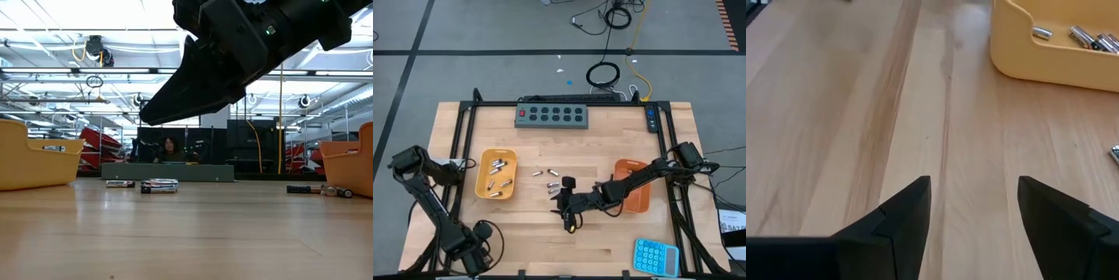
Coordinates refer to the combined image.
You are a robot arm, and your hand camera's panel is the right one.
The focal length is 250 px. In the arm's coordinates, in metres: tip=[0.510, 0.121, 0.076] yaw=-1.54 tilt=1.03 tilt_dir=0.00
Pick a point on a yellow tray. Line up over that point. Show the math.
Yellow tray: at (1091, 39)
Spot straight below the gripper: (962, 237)
Offset right in the picture ≈ 0.161 m
Offset up in the picture ≈ 0.233 m
Picture right, in the arm's axes = (cos(yaw), sin(yaw)) = (cos(-1.54), sin(-1.54)) = (0.031, -1.000)
Picture up, in the arm's axes = (-sin(yaw), cos(yaw)) = (1.000, 0.031)
Move = offset right · picture right + offset up · picture up = 0.161 · (0.031, -1.000) + 0.233 · (1.000, 0.031) = (0.238, -0.154) m
New position = tip + move = (0.510, 0.121) + (0.238, -0.154) = (0.748, -0.033) m
Length of the move = √(0.238² + (-0.154)²) = 0.283 m
Lined up before the move (within 0.02 m)? 0.283 ≥ 0.02, so no
